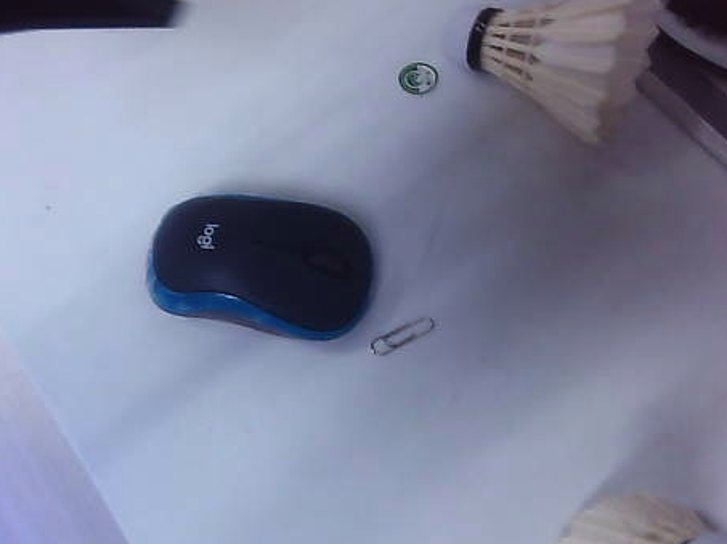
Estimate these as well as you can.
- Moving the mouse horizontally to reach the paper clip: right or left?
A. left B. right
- B
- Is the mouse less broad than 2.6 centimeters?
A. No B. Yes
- A
